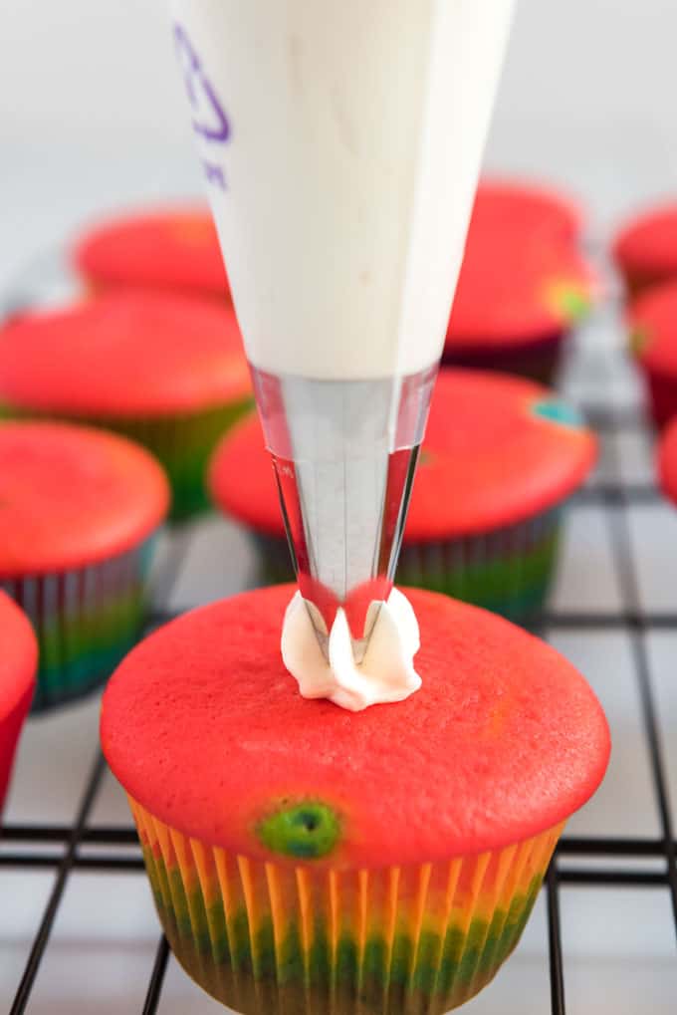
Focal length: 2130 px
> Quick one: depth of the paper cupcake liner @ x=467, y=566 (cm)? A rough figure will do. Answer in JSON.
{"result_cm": 40}
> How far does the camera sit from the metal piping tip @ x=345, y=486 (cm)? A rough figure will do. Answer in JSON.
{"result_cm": 28}
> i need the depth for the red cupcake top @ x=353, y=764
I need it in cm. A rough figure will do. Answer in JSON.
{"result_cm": 29}
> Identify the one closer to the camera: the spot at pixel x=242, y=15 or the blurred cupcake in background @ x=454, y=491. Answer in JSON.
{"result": "spot at pixel x=242, y=15"}
